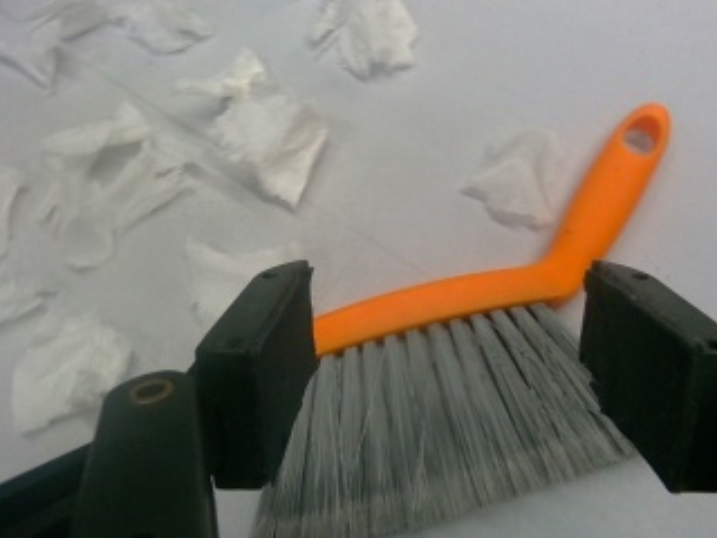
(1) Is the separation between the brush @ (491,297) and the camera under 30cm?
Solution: Yes
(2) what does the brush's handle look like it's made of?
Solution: plastic, by the look of it
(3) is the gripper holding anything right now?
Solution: it doesn't look like it's gripping anything yet, its open fingers are just on either side of the brush.
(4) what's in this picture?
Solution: an orange-handled brush with grey bristles lies on a pale surface scattered with crumpled white scraps, with black gripper fingers in the foreground.
